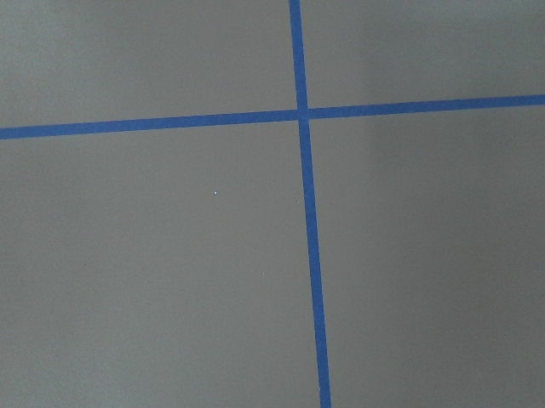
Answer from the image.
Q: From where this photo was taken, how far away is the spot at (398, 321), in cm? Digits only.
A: 37.2
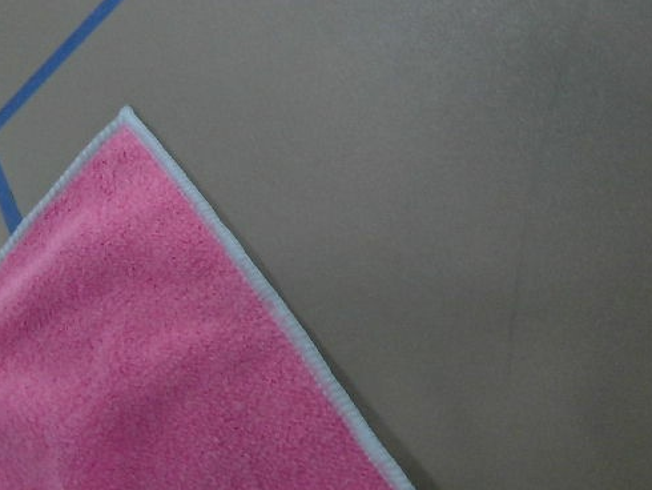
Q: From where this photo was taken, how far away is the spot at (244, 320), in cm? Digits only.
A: 22.7
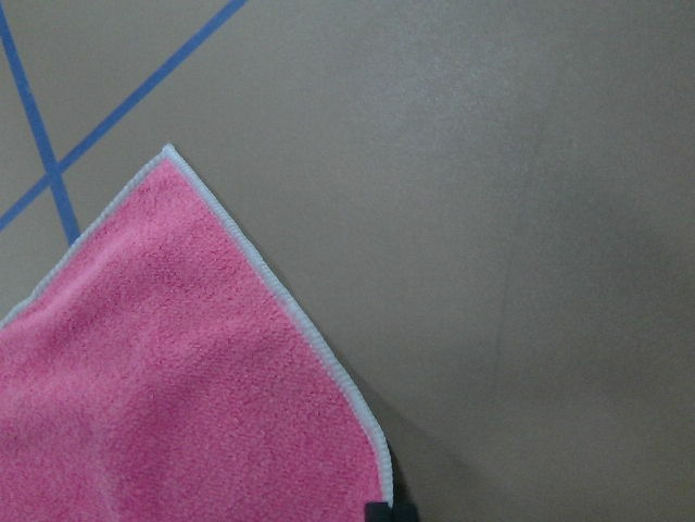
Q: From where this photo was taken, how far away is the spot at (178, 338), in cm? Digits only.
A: 23.2
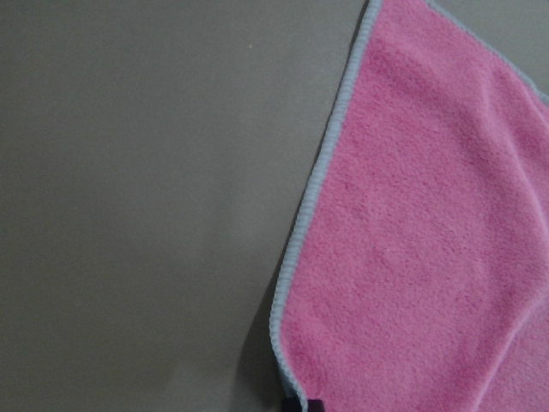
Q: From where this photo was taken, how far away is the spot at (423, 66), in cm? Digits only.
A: 20.6
